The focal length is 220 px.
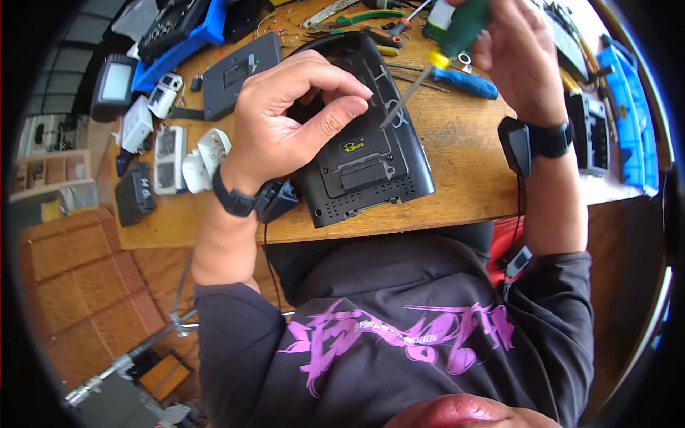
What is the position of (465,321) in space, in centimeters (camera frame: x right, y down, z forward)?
(15.9, 13.7, 23.3)

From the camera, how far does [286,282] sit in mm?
512

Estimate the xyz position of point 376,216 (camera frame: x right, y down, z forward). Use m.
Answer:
(0.045, 0.000, 0.305)

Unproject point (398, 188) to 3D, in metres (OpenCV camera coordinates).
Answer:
(0.053, -0.028, 0.212)

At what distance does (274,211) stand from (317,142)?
124 millimetres

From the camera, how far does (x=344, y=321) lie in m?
0.28

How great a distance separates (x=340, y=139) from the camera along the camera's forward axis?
0.670 ft

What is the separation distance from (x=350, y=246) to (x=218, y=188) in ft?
1.02

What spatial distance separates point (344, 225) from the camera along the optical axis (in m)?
0.32

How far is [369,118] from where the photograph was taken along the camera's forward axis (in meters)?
0.20

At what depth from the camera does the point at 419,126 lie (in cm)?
26.8

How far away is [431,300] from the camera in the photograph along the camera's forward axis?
0.28 metres

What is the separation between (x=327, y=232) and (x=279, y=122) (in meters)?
0.20

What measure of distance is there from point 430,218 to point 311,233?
17.5cm

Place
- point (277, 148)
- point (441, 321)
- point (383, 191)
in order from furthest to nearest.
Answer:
point (441, 321), point (383, 191), point (277, 148)

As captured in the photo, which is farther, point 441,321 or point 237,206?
point 441,321

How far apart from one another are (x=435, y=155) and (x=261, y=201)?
233mm

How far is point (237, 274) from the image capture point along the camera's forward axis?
0.30 meters

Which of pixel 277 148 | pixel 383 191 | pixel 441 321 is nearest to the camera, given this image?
pixel 277 148

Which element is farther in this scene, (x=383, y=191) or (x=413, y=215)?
(x=413, y=215)

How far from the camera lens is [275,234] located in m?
0.34

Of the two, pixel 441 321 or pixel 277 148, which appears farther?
pixel 441 321

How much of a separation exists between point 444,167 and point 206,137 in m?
0.39
